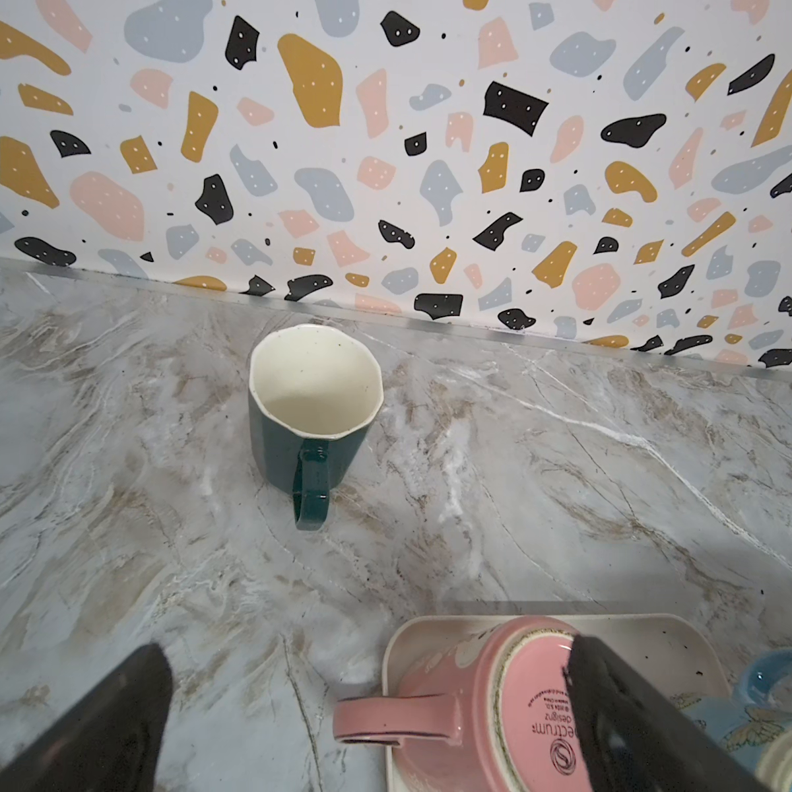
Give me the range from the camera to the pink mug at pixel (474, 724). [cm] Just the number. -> 18.8
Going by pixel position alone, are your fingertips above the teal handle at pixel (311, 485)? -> no
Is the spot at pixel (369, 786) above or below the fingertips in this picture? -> below
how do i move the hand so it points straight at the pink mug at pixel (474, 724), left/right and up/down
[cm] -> right 4.5 and down 10.6
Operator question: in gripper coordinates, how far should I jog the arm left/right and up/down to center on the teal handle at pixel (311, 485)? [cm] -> left 3.2 and down 5.8
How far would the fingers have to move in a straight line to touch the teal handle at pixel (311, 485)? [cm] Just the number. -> 16.2
